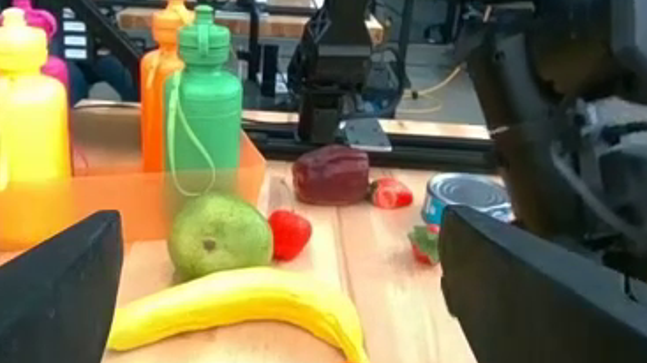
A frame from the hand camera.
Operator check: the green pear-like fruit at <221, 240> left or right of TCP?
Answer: Left.
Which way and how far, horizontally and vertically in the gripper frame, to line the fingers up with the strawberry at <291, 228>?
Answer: 3 cm to the right, 19 cm down.
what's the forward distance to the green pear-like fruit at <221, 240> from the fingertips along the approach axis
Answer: ~27 cm.
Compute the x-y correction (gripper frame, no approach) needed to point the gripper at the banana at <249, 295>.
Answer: 1 cm to the left, 18 cm down.
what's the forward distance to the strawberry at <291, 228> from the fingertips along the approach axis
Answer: ~34 cm.
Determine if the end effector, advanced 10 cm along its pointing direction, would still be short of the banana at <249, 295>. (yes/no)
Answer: Yes.
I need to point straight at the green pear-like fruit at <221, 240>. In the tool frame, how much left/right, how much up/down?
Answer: 3 cm to the left, 16 cm down.
